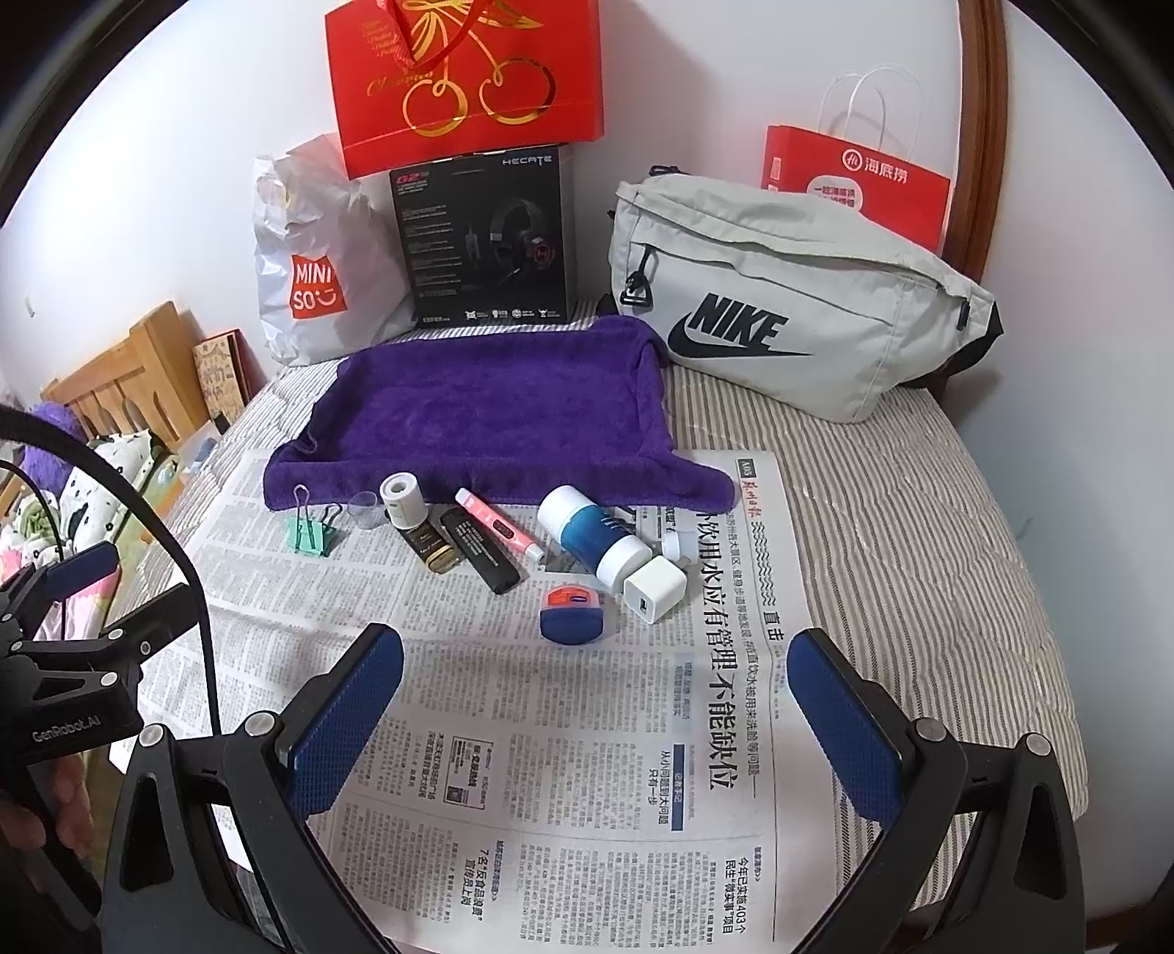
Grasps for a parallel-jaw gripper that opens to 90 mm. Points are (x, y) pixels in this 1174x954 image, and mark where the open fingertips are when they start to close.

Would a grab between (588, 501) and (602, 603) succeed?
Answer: No

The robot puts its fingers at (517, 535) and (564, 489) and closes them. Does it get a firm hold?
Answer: No

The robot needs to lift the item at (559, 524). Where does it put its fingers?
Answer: [[536, 560], [669, 553]]

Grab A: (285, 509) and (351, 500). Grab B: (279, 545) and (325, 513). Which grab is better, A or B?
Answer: B

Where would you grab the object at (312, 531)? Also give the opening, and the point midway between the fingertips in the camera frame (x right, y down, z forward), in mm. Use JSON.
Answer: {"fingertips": [[299, 553], [315, 517]], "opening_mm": 38, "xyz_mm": [-234, 30, 310]}

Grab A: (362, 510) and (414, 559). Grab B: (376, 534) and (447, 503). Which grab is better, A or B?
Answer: B

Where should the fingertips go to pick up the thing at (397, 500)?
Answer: [[379, 538], [446, 506]]

